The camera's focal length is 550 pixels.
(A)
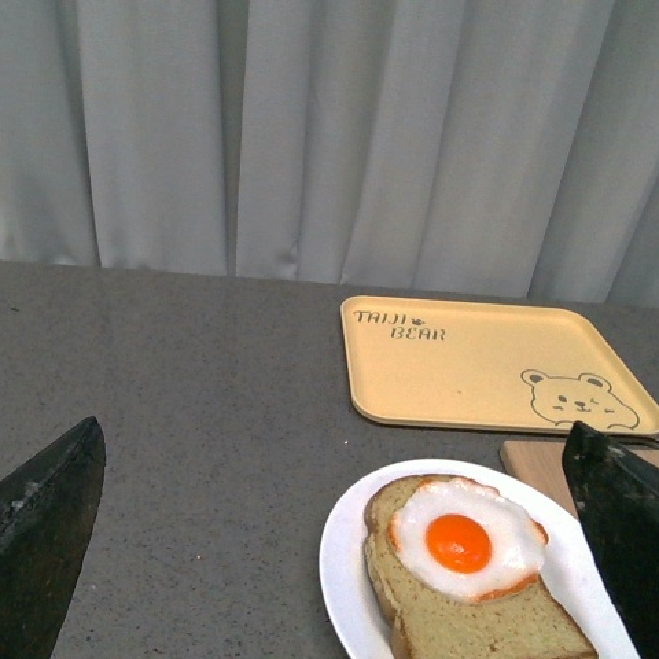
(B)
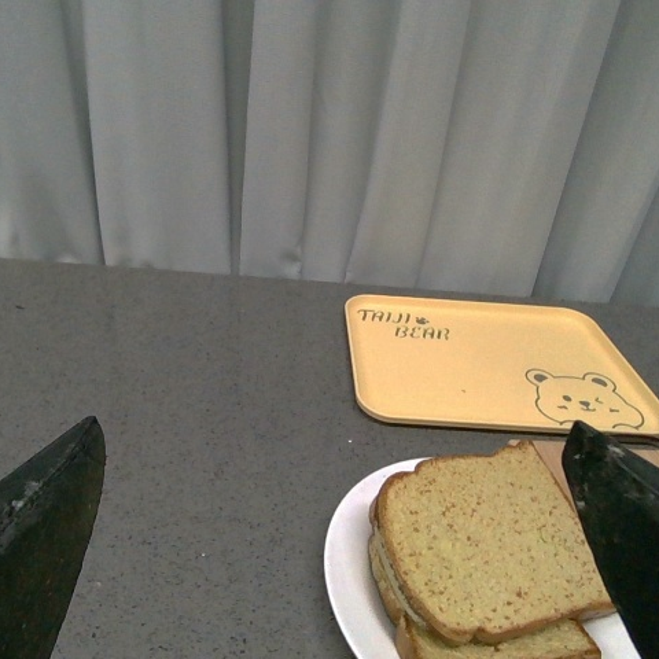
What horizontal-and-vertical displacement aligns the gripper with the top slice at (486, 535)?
Needs 117 millimetres to the right and 205 millimetres down to point at the top slice at (486, 535).
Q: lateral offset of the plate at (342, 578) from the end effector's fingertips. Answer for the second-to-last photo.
31 millimetres to the right, roughly.
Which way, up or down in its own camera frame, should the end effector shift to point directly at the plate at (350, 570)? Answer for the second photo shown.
Down, toward the plate at (350, 570).
